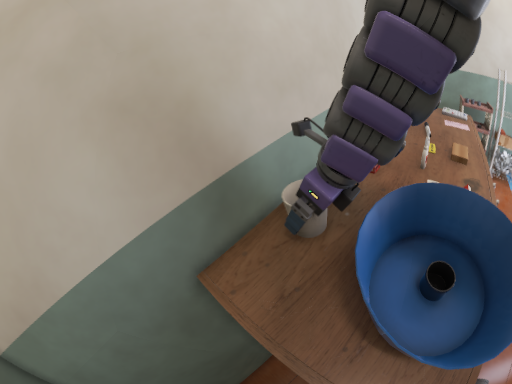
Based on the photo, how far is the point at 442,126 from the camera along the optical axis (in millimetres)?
580

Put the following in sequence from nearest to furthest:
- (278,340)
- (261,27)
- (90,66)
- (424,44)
(424,44) → (90,66) → (278,340) → (261,27)

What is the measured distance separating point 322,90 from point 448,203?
0.41 metres

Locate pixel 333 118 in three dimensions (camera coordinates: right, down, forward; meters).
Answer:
(0.077, -0.073, 0.185)

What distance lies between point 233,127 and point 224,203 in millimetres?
140

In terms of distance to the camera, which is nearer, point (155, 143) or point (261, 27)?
point (155, 143)

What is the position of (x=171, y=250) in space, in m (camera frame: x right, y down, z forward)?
(-0.148, 0.102, 0.329)

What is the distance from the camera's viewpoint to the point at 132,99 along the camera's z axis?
22.3 cm

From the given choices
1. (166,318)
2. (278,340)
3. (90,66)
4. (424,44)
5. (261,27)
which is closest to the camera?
(424,44)

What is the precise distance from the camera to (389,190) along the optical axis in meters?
0.41

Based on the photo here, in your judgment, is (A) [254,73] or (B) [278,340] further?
(A) [254,73]

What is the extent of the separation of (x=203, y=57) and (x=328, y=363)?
0.48 m

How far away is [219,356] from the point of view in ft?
1.73

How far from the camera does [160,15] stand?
19.8 centimetres

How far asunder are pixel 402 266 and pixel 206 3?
543 mm

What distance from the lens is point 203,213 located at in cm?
35.5

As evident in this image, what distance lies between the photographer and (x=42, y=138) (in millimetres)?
151

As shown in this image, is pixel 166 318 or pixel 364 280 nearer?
pixel 364 280

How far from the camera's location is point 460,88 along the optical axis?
3.939 ft

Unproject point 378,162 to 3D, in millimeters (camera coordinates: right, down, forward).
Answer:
(134, -32, 195)

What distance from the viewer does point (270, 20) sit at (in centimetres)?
32.0

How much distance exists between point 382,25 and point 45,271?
18.78 inches

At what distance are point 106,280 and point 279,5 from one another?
2.082 feet
